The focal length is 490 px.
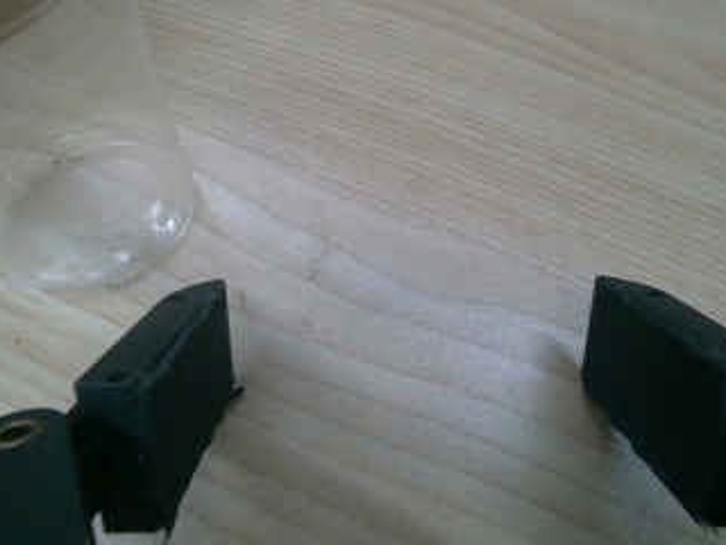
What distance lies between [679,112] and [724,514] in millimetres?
121

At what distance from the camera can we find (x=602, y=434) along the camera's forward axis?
3.88 inches

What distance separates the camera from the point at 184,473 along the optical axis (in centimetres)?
7.0

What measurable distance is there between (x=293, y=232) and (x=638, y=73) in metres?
0.118

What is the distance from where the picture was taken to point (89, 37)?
160 millimetres

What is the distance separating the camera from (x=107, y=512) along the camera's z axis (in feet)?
0.203

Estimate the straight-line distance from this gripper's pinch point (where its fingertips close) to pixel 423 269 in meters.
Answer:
0.010

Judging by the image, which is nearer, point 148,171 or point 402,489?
point 402,489

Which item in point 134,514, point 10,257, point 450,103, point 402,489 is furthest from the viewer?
point 450,103

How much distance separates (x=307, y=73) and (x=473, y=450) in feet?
0.384

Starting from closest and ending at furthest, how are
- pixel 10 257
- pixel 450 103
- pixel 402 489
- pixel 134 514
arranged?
pixel 134 514 → pixel 402 489 → pixel 10 257 → pixel 450 103

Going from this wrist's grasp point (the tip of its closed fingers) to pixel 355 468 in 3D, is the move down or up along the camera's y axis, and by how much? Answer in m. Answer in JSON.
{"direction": "down", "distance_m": 0.032}

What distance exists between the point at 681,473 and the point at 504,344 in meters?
0.045

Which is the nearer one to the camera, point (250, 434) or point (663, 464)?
point (663, 464)

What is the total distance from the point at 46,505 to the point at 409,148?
4.48 inches

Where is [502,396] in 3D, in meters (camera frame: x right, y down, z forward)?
(0.029, 0.026, 0.102)

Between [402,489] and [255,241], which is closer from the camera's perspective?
[402,489]

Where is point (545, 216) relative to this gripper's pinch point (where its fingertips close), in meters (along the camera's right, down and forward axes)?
(0.037, -0.021, 0.012)

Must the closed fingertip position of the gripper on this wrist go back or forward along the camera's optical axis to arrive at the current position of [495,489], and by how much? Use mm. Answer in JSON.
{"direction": "back", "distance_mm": 19}

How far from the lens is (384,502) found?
0.092 meters

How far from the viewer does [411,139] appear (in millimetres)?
138

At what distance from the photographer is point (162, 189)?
12.9cm

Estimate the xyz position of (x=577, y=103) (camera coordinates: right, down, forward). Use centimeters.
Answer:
(6.3, -5.0, 14.5)

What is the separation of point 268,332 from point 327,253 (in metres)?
0.024

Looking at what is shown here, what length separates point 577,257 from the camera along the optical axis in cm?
11.9

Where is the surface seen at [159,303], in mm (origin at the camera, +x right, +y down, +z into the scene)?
(-33, 5, 80)

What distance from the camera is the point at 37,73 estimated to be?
5.96 inches
